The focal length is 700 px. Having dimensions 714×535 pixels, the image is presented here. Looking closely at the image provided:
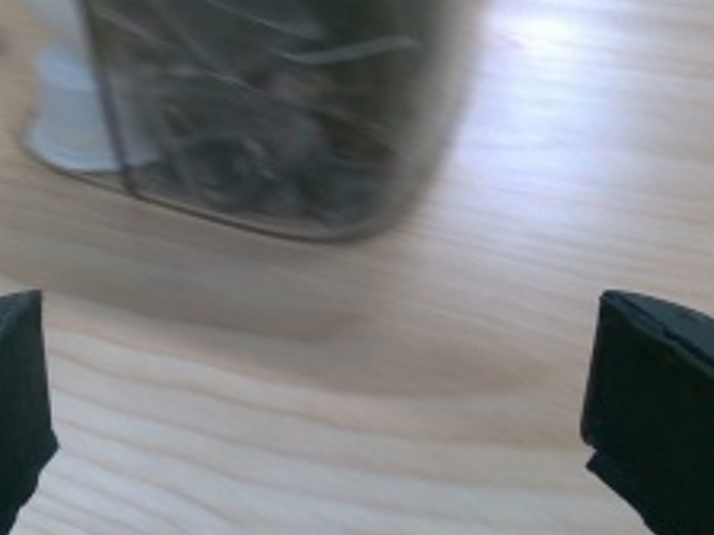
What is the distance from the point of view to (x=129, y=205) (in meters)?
0.221

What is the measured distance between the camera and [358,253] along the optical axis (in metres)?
0.212

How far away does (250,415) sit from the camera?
0.565ft

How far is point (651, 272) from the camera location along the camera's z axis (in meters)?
0.215

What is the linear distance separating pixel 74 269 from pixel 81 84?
0.181 feet

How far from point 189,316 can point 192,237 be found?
3.1 cm

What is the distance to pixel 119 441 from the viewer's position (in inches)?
6.46

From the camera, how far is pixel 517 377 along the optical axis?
0.612ft

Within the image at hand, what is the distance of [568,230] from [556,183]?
0.023 meters

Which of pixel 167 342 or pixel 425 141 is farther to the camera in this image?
pixel 425 141

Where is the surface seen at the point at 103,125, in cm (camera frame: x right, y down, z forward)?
(-7.8, -4.4, 20.5)

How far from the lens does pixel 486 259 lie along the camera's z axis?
21.4 cm

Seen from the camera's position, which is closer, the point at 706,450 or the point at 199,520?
the point at 706,450

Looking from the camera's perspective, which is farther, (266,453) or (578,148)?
(578,148)

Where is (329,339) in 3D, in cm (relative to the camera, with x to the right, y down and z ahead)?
(-0.8, 2.0, 19.0)

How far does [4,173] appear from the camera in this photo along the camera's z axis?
8.97 inches

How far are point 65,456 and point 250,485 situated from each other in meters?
0.046

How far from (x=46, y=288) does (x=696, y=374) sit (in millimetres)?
172

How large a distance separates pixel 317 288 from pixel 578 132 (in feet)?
0.390

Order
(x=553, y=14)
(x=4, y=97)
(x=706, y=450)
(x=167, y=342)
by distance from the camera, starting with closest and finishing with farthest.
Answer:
(x=706, y=450) → (x=167, y=342) → (x=4, y=97) → (x=553, y=14)

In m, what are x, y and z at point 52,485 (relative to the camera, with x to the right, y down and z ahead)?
(-0.072, 0.052, 0.155)

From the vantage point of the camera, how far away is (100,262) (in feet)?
0.666

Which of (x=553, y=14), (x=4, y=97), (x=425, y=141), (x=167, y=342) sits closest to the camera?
(x=167, y=342)
